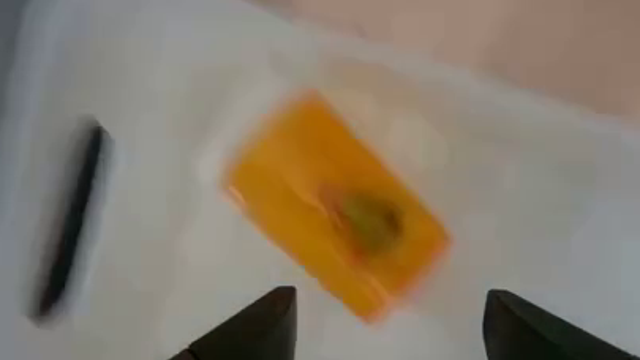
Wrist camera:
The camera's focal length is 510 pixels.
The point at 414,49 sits 6.9 inches from the camera.
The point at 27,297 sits 5.1 inches from the camera.
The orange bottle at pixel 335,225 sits 6.0 inches from the camera.
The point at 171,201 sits 6.9 inches from the camera.
